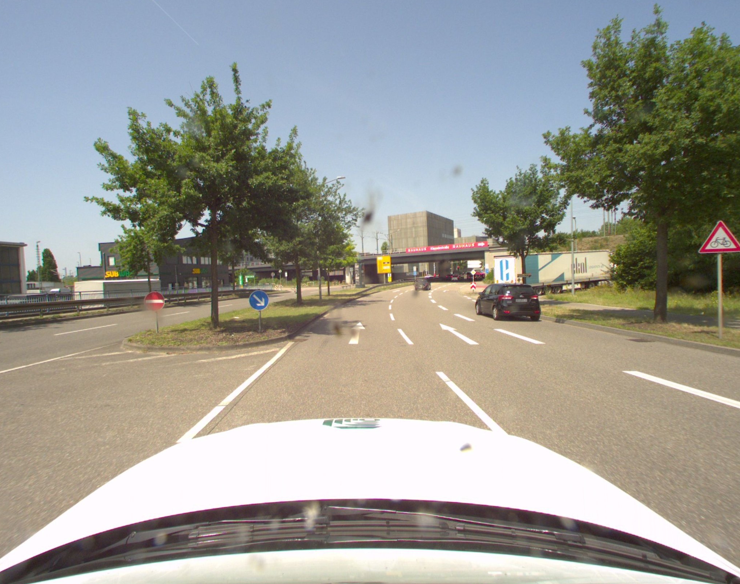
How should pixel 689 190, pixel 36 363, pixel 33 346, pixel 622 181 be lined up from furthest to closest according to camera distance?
pixel 622 181 > pixel 689 190 > pixel 33 346 > pixel 36 363

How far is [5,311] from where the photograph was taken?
42.6ft

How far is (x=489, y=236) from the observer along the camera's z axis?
2470 cm

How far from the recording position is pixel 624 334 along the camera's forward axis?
10987mm

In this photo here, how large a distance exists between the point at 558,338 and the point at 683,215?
198 inches

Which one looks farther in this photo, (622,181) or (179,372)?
(622,181)

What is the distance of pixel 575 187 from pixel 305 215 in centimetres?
1559

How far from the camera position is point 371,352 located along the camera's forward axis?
819cm

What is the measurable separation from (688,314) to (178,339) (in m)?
17.8

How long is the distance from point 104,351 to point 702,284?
28204 millimetres

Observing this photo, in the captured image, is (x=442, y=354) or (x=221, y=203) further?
(x=221, y=203)

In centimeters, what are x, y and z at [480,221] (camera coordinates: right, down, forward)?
(638, -406, 2095)

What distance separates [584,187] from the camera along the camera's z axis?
11.4m

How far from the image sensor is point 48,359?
7.47 m

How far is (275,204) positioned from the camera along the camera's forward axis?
997 cm

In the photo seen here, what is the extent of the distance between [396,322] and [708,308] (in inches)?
468

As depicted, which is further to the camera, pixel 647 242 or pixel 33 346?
pixel 647 242

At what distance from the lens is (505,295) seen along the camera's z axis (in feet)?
47.9

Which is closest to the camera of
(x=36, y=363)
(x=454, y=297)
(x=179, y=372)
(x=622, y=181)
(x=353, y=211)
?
(x=179, y=372)

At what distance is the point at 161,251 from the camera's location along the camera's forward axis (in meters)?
23.2

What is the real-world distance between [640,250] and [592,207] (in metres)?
16.9

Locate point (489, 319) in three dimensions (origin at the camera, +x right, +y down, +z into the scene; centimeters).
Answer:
(497, 117, 1531)

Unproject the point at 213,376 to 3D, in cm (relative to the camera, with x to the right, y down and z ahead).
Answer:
(-271, 143, 589)
